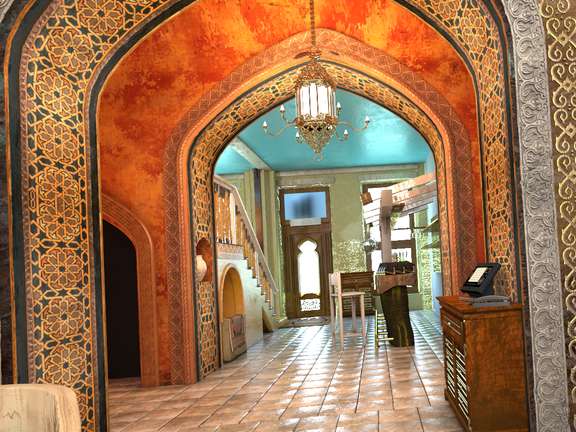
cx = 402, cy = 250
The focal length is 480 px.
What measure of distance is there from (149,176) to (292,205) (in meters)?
7.99

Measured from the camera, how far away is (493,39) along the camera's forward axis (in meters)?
3.86

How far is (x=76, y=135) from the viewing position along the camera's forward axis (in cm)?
413

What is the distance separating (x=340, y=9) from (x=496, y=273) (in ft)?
14.5

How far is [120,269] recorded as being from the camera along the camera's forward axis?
7226 millimetres

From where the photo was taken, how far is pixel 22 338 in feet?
11.1

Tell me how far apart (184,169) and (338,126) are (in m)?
4.34

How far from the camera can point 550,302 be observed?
341 cm

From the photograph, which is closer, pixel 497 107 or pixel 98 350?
pixel 497 107

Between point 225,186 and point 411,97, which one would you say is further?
point 225,186

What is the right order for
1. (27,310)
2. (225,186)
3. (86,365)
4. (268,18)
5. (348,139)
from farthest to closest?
(348,139)
(225,186)
(268,18)
(86,365)
(27,310)

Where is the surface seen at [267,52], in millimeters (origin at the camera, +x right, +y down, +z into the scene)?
(-1907, -2711, 6549)

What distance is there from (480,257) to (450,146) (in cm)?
161

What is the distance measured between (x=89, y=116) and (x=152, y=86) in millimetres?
2490

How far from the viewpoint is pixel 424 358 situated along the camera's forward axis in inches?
277

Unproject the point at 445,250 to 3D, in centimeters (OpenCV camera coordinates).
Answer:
(63, 0, 727)

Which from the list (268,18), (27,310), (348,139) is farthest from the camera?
(348,139)

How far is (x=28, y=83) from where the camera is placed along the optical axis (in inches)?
141

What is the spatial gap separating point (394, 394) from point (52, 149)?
152 inches

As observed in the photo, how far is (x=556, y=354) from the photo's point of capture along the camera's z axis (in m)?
3.39

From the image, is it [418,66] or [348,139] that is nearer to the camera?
[418,66]

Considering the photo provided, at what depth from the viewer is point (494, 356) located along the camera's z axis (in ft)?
11.7

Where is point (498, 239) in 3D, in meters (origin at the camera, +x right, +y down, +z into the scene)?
(0.81, -0.09, 4.13)
